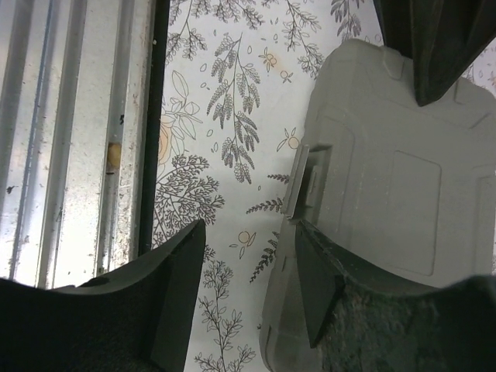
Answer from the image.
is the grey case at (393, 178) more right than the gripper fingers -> yes
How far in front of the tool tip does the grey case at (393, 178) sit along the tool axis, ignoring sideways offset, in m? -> 0.030 meters
